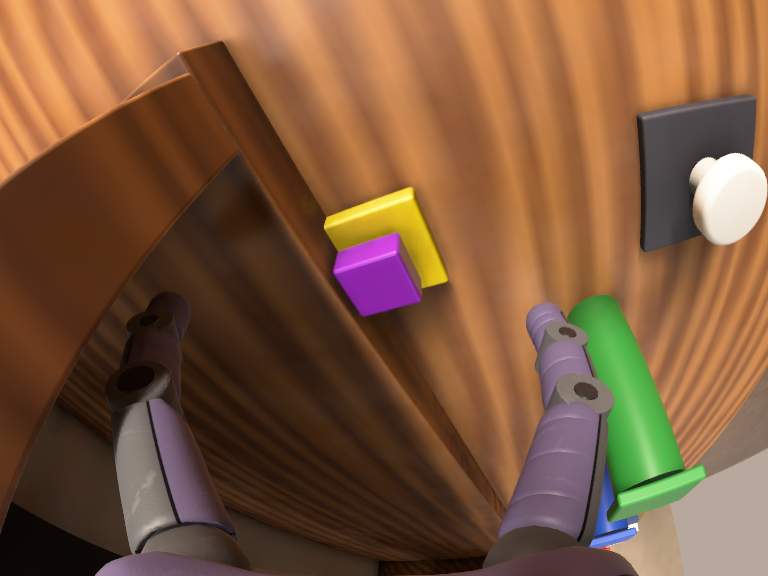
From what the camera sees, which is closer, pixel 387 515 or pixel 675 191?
pixel 675 191

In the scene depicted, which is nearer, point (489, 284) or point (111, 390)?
point (111, 390)

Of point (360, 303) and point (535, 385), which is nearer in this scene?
point (360, 303)

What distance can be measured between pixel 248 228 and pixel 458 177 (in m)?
0.105

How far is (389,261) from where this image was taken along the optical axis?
0.567 ft

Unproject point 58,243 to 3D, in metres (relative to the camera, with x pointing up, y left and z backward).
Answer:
(0.010, 0.070, -0.057)

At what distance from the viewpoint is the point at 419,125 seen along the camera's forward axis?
0.162m

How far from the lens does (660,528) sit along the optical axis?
366.1 centimetres

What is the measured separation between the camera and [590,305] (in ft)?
0.735

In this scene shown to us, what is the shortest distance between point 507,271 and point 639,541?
642.4 centimetres

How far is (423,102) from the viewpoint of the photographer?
0.154m

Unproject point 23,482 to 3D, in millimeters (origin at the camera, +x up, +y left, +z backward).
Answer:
(-254, 471, -267)

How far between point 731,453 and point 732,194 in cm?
649.9

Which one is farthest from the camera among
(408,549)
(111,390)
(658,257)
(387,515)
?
(408,549)

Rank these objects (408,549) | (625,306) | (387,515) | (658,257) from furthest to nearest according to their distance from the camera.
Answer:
(408,549) → (387,515) → (625,306) → (658,257)

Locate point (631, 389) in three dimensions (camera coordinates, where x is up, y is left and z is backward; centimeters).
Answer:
(-5.7, -14.0, -17.1)

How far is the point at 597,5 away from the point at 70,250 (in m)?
0.208

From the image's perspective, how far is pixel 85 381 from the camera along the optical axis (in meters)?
0.291

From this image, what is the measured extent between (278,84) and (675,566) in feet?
22.076

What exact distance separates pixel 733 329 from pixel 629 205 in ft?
0.744

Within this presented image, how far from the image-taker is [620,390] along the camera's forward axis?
175 millimetres

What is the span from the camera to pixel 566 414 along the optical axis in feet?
0.256

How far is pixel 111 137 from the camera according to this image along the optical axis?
0.074 metres
